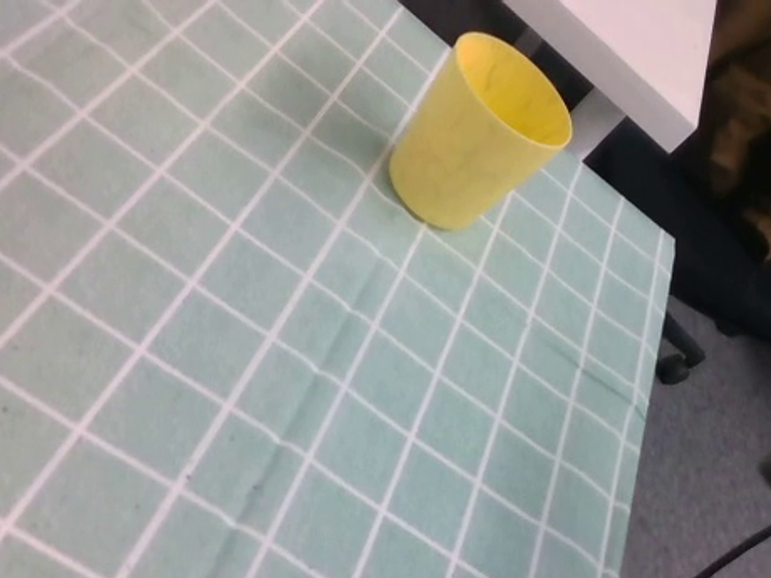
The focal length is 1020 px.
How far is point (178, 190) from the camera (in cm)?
46.0
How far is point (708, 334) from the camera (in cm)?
224.7
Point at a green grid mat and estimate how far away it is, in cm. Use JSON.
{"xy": [203, 419], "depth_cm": 40.1}
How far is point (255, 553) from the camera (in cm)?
38.3
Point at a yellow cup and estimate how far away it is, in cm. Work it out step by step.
Pixel: (475, 129)
Opposite edges: (403, 200), (536, 68)
Span in the image = √((536 - 403)² + (200 - 68)²) = 187 px
Physical span ≈ 10.2 cm
Depth = focal length · physical span / span in the image = 1020 · 10.2 / 187 = 55.6 cm
